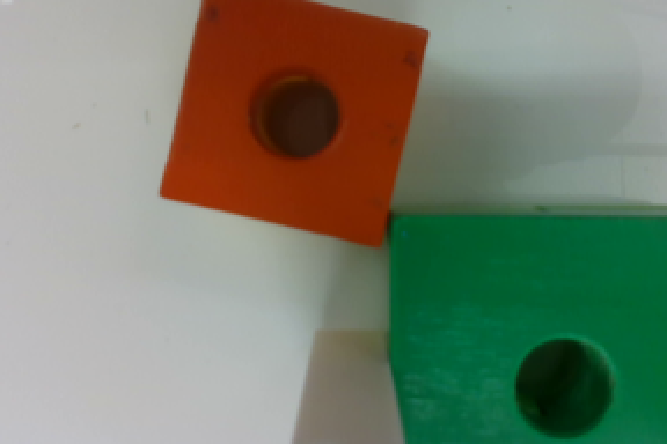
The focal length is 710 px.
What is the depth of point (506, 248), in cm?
11.0
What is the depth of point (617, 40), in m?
0.145
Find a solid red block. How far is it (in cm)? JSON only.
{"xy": [299, 91], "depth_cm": 11.9}
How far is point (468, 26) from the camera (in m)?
0.145
